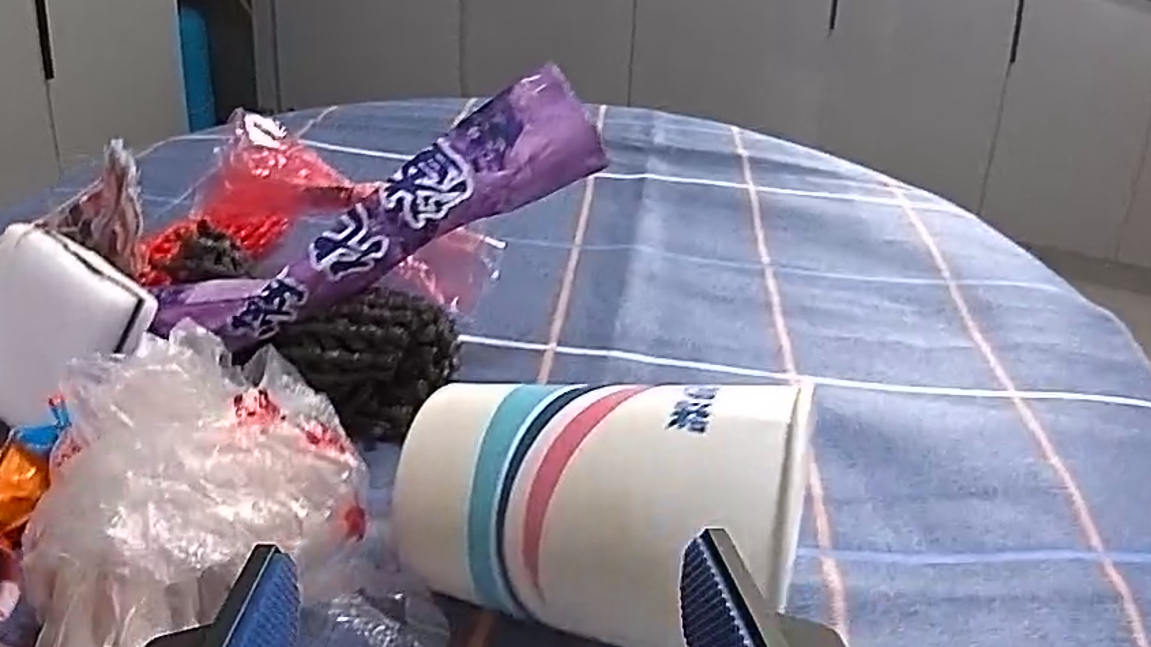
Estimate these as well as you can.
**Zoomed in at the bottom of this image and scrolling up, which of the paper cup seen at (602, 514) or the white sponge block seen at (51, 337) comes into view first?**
the paper cup

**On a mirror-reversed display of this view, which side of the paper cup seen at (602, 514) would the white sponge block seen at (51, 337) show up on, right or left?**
right

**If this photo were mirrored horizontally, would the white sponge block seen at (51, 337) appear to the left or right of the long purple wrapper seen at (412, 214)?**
right

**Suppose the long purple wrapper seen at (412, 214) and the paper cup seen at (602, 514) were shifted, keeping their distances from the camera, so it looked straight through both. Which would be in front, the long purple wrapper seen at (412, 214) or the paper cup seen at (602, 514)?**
the paper cup

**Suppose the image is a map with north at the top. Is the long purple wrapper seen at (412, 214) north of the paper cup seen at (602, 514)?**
yes

